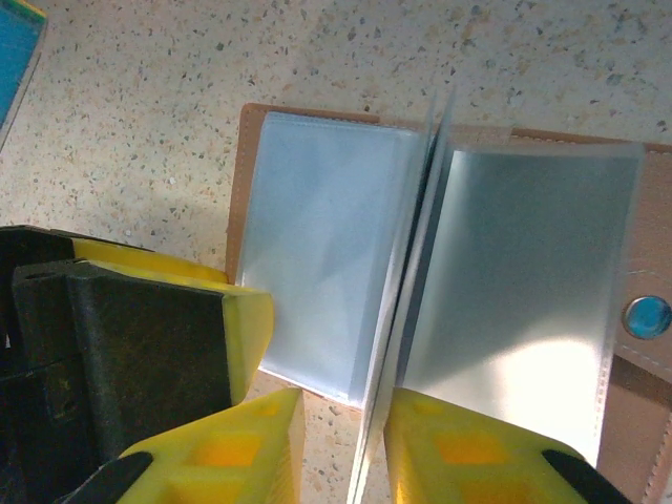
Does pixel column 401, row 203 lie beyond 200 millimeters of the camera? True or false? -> False
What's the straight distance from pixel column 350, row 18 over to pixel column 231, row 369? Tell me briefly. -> Around 126 millimeters, point to point.
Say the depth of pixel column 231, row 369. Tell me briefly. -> The depth is 116 millimeters.
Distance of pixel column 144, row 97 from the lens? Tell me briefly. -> 197 millimeters.
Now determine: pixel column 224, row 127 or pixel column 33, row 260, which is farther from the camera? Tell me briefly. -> I think pixel column 224, row 127.
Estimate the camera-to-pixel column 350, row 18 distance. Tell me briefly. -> It's about 146 millimeters away.
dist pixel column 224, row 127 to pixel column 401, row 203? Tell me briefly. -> My estimate is 91 millimeters.
